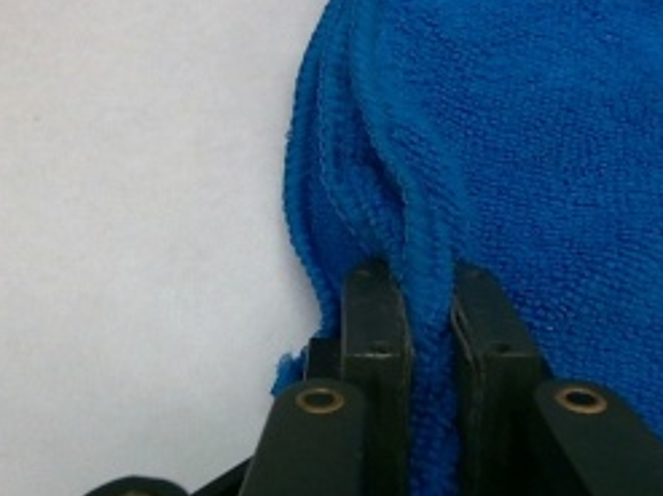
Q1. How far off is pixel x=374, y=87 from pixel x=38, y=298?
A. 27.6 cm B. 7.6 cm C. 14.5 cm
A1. B

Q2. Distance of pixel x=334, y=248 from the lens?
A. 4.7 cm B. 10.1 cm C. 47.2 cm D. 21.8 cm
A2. B

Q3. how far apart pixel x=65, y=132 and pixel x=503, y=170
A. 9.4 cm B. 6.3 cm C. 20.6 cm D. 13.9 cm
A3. A

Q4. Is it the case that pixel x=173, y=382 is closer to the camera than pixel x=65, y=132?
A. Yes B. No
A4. A

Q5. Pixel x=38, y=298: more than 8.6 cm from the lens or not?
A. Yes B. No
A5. A

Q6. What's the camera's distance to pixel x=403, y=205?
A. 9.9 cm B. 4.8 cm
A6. A

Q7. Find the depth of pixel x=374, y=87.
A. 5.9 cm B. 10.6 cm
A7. B

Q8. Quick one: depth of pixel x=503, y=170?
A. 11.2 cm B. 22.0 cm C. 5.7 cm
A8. A

